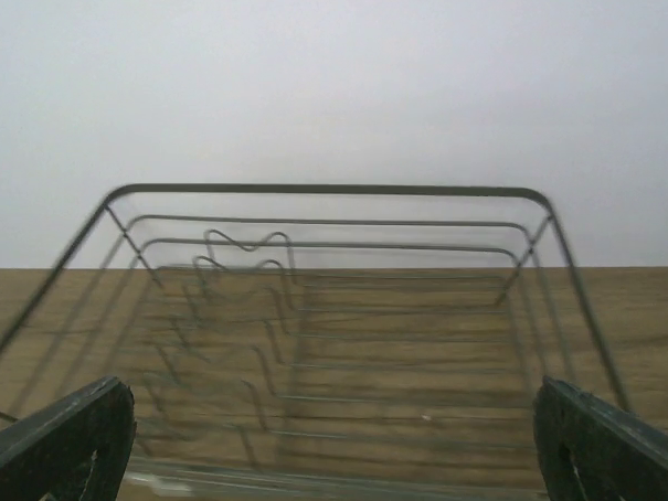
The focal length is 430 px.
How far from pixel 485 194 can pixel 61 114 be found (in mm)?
369

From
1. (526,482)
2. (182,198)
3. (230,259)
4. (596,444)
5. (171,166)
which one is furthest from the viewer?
(230,259)

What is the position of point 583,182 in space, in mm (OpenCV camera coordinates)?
(219, -60, 379)

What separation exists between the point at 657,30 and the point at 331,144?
0.774 ft

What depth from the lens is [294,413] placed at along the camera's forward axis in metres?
0.363

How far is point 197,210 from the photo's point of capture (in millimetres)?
427

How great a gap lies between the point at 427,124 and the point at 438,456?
261 millimetres

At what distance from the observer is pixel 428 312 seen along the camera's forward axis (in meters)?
0.427

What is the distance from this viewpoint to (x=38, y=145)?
37.8 cm

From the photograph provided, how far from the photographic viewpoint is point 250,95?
33.4 centimetres

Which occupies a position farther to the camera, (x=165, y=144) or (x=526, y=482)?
(x=165, y=144)

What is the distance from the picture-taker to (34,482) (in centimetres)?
6.5

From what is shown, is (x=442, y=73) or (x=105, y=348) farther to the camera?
(x=105, y=348)

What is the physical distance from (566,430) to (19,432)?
0.314 feet

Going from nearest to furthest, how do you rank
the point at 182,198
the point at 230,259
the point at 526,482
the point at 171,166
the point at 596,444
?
the point at 596,444, the point at 526,482, the point at 171,166, the point at 182,198, the point at 230,259

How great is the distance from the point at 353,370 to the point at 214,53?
0.284 meters

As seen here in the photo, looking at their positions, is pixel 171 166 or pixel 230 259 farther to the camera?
pixel 230 259

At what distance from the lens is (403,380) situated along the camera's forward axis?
37.9cm

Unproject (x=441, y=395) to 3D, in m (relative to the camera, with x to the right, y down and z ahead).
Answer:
(0.091, 0.123, 0.367)

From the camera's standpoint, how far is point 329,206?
414 mm

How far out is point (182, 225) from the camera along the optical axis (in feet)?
1.453

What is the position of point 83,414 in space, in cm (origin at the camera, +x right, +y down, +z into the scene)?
(-4.5, 3.0, 7.6)

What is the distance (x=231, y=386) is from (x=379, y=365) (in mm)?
134
